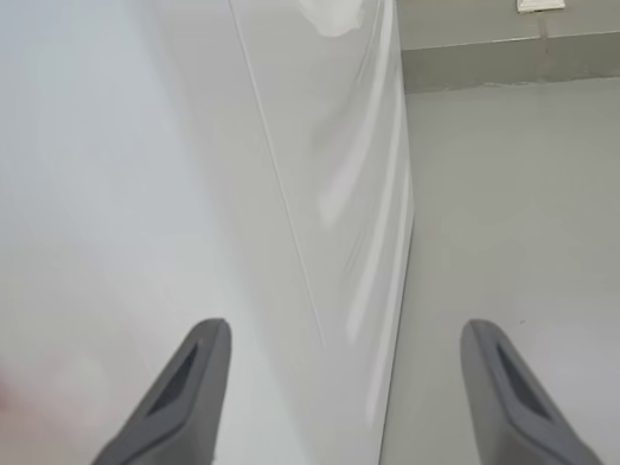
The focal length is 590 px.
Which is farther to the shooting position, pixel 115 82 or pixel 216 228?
pixel 216 228

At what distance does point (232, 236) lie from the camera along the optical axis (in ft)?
0.668

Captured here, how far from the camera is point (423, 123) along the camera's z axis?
89.3cm

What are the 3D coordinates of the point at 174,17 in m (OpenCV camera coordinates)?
(-0.038, -0.060, 0.164)

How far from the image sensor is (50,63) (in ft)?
0.543

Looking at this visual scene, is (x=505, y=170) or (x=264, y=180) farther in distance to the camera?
(x=505, y=170)

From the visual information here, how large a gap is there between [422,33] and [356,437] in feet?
2.486

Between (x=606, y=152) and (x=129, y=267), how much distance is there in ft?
2.369

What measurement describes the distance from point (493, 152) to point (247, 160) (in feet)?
2.153

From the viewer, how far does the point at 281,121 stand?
0.828 ft

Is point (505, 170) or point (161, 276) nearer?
point (161, 276)

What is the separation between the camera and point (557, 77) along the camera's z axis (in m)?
0.918

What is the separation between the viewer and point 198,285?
0.709 feet

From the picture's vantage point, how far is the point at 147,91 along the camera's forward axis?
165 mm

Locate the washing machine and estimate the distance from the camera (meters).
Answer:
[102,114], 0.173 meters

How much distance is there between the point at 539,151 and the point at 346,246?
52.5 cm

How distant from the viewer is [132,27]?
0.154 metres

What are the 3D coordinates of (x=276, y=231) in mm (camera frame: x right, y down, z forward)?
(-14, 0, 246)
